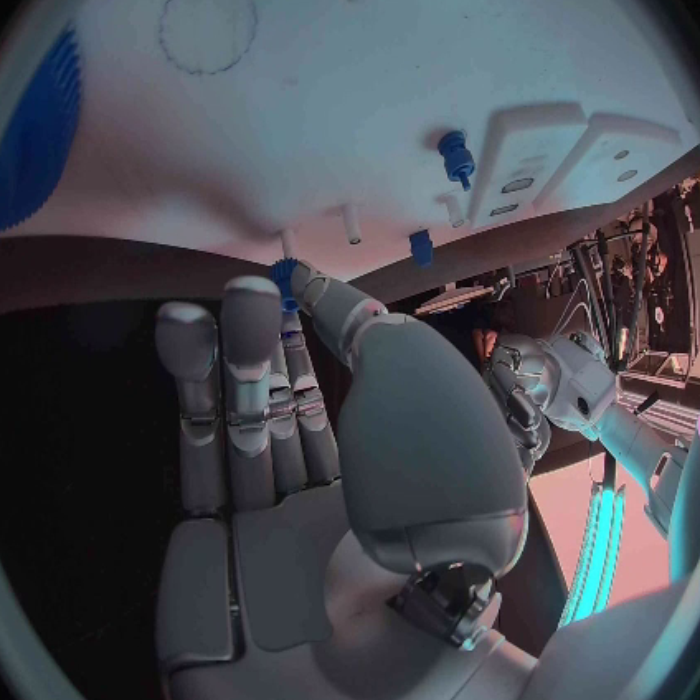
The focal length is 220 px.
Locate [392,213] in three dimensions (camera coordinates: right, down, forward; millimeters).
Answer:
(30, -78, 145)

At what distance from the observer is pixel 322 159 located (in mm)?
82

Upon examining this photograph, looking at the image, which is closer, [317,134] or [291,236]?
[317,134]

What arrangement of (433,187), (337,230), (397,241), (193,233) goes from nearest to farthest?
(193,233) → (433,187) → (337,230) → (397,241)

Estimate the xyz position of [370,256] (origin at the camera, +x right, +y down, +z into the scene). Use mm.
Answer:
(22, -78, 224)

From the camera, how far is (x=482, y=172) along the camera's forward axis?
10.3cm

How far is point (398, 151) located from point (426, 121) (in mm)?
19

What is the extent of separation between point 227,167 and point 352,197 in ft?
0.232

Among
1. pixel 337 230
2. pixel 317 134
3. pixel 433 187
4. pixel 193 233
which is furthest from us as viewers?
pixel 337 230

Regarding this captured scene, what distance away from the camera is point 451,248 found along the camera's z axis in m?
0.264

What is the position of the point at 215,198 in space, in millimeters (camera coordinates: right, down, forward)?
(-60, -54, 79)

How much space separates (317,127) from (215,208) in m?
0.056

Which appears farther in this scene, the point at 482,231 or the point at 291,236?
the point at 482,231

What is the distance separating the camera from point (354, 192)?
111mm

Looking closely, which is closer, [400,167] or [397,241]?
[400,167]

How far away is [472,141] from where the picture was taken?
0.269 feet

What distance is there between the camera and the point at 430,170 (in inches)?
4.10

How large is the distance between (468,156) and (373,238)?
0.107 metres

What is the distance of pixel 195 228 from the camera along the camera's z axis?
9.0cm

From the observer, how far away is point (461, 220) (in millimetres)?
136

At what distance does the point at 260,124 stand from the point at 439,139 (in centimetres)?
7.8

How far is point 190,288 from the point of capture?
160 millimetres

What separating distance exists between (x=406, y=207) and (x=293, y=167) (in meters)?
0.088
